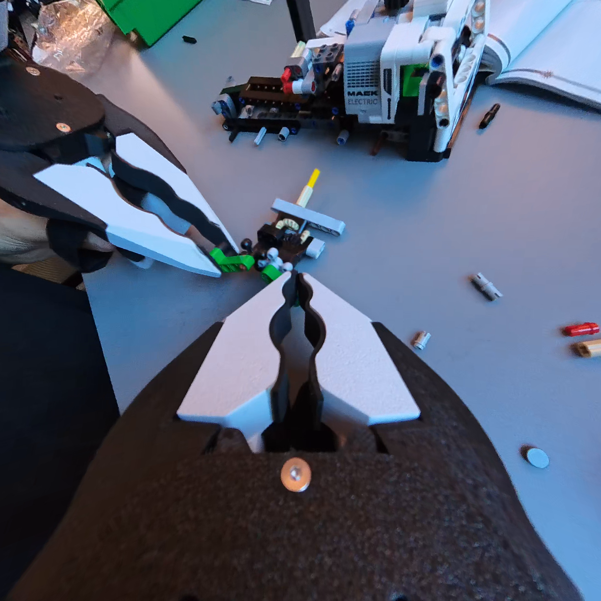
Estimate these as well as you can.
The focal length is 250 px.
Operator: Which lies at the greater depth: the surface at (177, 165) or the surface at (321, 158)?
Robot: The surface at (321, 158)
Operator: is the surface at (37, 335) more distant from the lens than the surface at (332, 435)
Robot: Yes
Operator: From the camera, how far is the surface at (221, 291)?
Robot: About 19.5 cm
